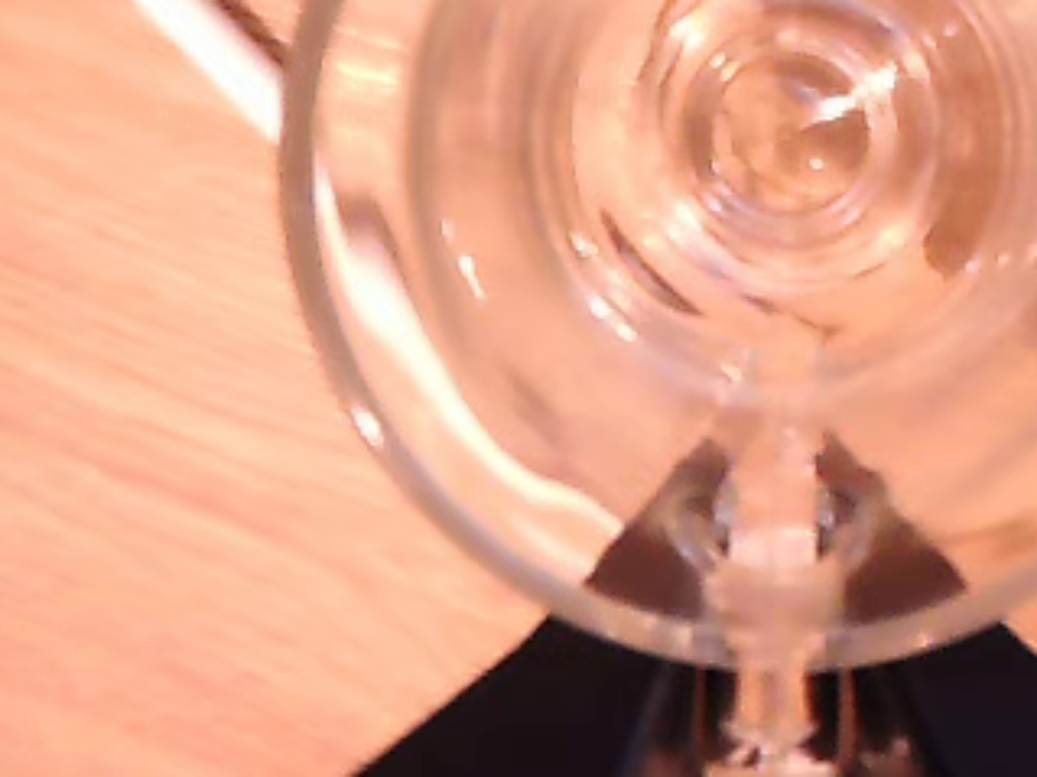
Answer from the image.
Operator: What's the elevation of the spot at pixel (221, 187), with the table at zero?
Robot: Around 0 mm.
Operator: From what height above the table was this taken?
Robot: Around 204 mm.
